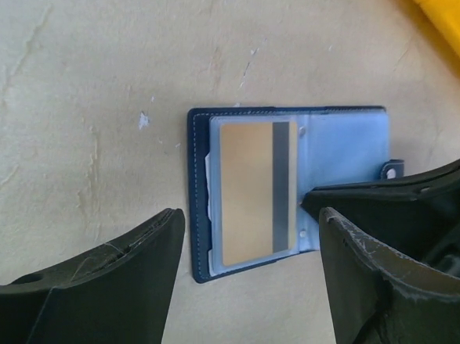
Q: What is the maximum extent of the thin credit card at (258, 144)?
[a] 17.2 cm
[b] 4.3 cm
[c] 8.6 cm
A: [c]
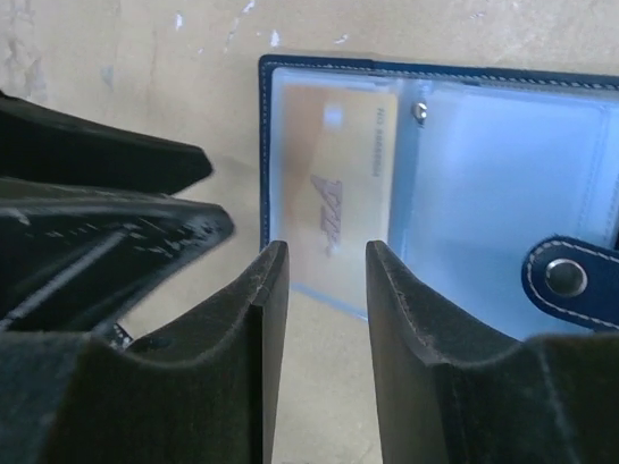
Q: What is the maximum extent of the pale orange-tinted credit card at (337, 120)?
[a] 5.4 cm
[b] 8.6 cm
A: [b]
